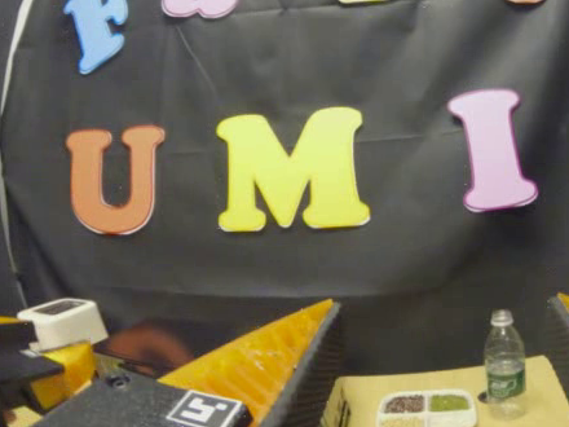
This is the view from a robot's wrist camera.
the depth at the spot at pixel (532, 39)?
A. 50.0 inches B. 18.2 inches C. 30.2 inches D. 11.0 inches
C.
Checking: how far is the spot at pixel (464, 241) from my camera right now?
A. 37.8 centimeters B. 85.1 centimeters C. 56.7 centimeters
B.
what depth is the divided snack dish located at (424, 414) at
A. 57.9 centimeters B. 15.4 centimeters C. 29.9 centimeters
A.
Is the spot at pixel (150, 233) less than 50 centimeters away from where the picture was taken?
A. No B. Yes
A.
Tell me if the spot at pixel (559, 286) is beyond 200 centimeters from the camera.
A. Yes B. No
B.
